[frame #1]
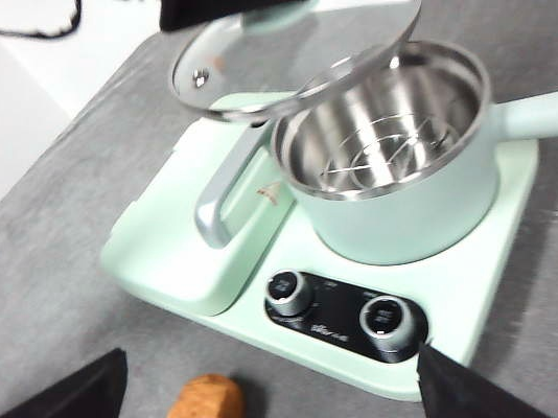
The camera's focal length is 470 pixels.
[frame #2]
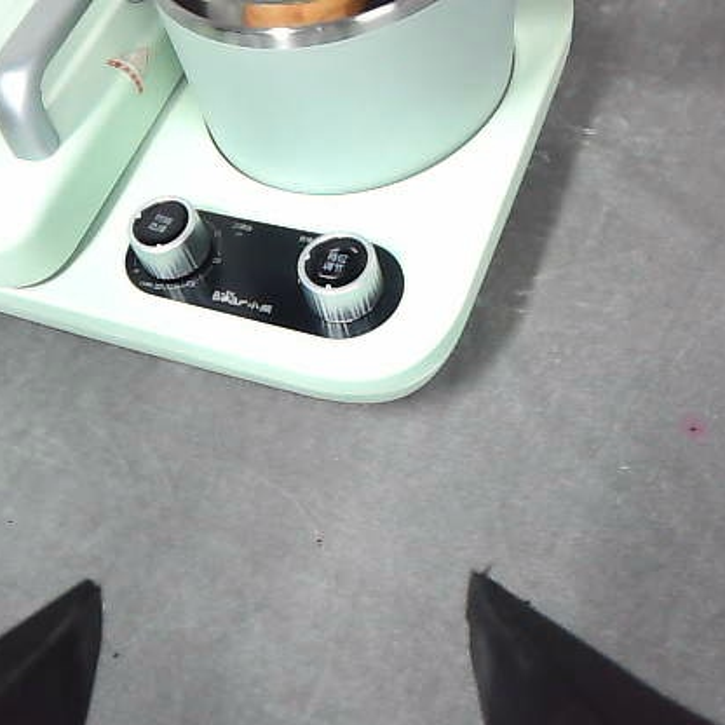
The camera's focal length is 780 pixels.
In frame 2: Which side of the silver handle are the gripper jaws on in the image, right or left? right
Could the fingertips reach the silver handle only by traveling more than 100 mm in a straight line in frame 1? Yes.
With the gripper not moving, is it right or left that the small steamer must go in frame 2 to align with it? left
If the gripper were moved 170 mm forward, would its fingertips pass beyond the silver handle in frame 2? No.
